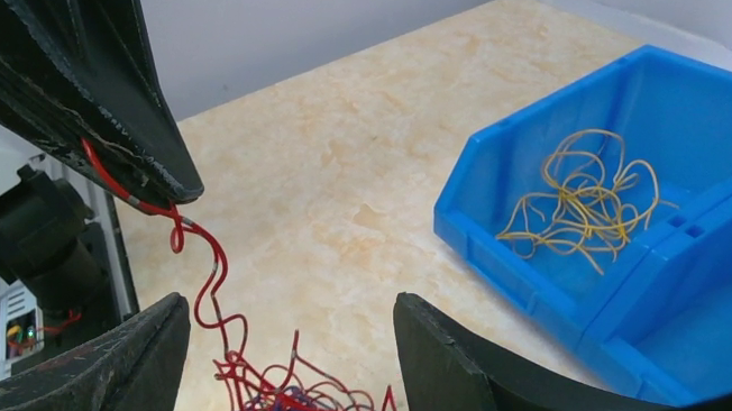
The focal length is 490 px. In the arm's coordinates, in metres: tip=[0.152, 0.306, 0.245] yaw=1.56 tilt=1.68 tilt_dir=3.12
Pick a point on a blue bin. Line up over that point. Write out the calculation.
Blue bin: pixel (668, 325)
Spot straight below the gripper: below the picture
Offset right in the picture ≈ 0.246 m
Offset up in the picture ≈ 0.123 m
Picture right, in the arm's axes = (cos(yaw), sin(yaw)) = (cos(1.56), sin(1.56)) = (0.011, 1.000)
Picture up, in the arm's axes = (-sin(yaw), cos(yaw)) = (-1.000, 0.011)
Move = offset right · picture right + offset up · picture up = 0.246 · (0.011, 1.000) + 0.123 · (-1.000, 0.011) = (-0.120, 0.247) m
New position = tip + move = (0.152, 0.306) + (-0.120, 0.247) = (0.032, 0.553) m
Length of the move = √((-0.120)² + 0.247²) = 0.275 m
Lined up before moving (within 0.02 m)? 0.275 ≥ 0.02, so no
